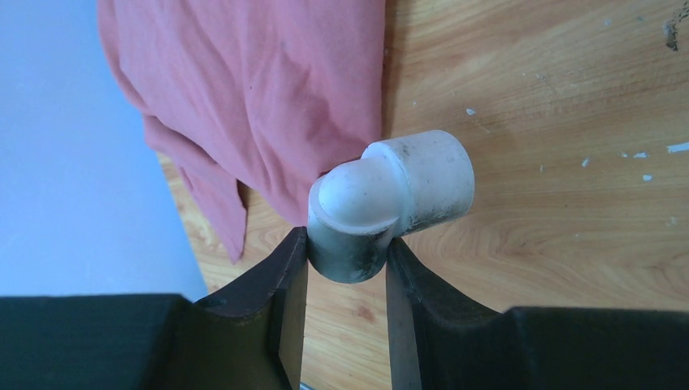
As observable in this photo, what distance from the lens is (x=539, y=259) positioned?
148 mm

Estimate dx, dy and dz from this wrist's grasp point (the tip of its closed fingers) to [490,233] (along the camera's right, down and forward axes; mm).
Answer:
(65, -2, 12)

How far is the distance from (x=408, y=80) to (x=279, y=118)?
6.9 centimetres

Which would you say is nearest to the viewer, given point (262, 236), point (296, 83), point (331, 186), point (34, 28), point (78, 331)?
point (78, 331)

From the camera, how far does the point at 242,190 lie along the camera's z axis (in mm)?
324

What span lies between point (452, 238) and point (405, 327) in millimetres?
100

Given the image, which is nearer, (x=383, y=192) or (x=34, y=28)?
(x=383, y=192)

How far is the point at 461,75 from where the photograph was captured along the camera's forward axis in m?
0.147

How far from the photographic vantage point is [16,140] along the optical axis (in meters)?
0.422

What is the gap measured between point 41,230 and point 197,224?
7.62 inches

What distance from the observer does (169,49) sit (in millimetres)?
233

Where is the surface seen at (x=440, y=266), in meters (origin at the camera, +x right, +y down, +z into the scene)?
(0.048, 0.037, 0.188)

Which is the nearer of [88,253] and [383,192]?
[383,192]

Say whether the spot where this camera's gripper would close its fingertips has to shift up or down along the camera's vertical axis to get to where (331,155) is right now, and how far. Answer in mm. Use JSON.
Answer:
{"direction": "up", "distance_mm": 40}

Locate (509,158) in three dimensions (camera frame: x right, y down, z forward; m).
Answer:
(0.065, -0.017, 0.144)

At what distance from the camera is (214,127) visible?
0.234 m

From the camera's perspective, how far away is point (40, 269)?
1.427ft

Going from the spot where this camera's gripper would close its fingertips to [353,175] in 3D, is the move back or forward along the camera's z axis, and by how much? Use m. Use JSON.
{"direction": "back", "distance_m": 0.033}

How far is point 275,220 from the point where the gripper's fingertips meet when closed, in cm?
16.5

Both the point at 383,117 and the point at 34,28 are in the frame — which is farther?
the point at 34,28

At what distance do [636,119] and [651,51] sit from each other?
0.020 meters

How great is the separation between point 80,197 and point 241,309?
517mm

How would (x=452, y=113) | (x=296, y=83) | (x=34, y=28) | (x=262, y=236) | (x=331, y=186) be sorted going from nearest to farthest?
(x=331, y=186), (x=452, y=113), (x=296, y=83), (x=262, y=236), (x=34, y=28)

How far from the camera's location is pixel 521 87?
132 millimetres

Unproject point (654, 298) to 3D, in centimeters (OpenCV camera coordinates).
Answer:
(10.8, 3.6, 12.3)

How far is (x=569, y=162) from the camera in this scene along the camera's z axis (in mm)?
129

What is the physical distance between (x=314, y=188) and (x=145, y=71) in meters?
0.235
